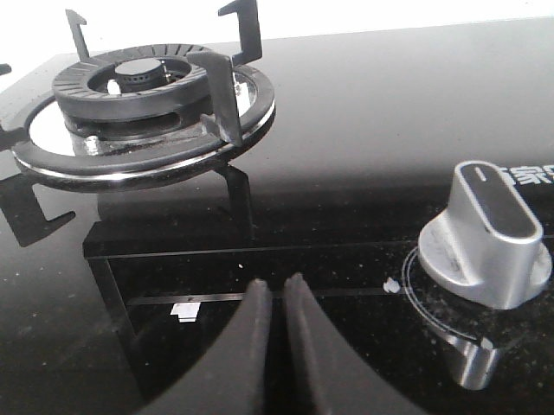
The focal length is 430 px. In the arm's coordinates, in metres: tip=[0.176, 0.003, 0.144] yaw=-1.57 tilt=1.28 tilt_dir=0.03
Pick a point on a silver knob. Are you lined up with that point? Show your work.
Silver knob: pixel (489, 238)
Spot straight below the gripper: (281, 378)
Gap right in the picture ≈ 0.066 m
Gap up in the picture ≈ 0.024 m
Picture right, in the arm's axes = (cos(yaw), sin(yaw)) = (cos(-1.57), sin(-1.57)) = (0.001, -1.000)
Picture up, in the arm's axes = (-sin(yaw), cos(yaw)) = (1.000, 0.001)
Move = gap right · picture right + gap up · picture up = 0.066 · (0.001, -1.000) + 0.024 · (1.000, 0.001) = (0.024, -0.066) m
Goal = tip + move = (0.176, 0.003) + (0.024, -0.066) = (0.200, -0.063) m
Distance to move = √(0.024² + (-0.066)²) = 0.070 m
Lined up (within 0.02 m)? 0.070 ≥ 0.02, so no
